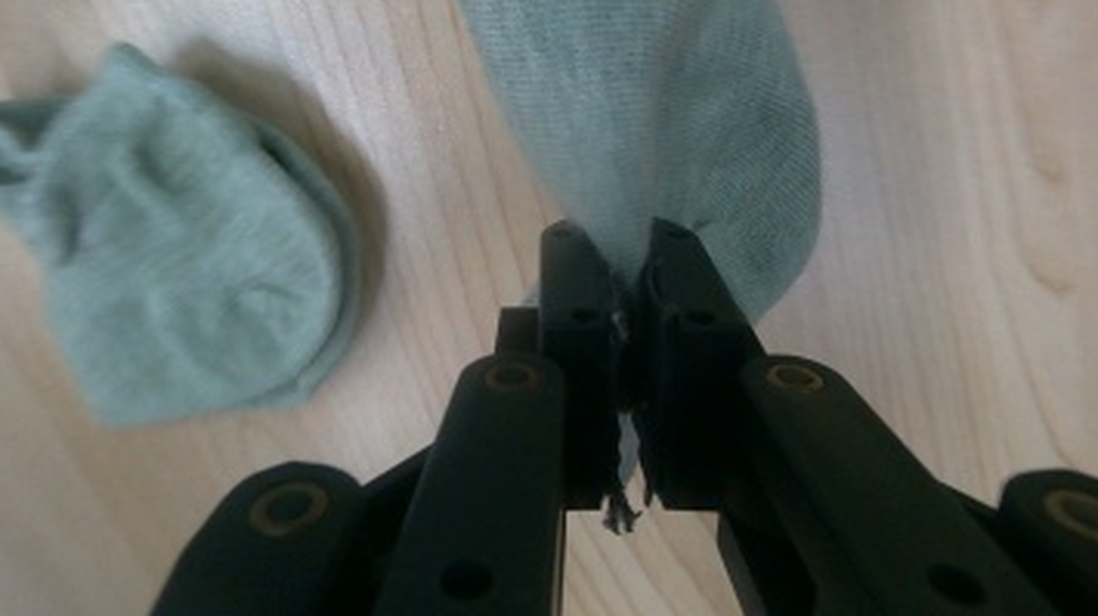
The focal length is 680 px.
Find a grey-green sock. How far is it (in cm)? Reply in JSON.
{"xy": [180, 218], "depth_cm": 14.3}
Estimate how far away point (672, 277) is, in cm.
8.8
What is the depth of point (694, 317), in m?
0.081
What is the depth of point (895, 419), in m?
0.201
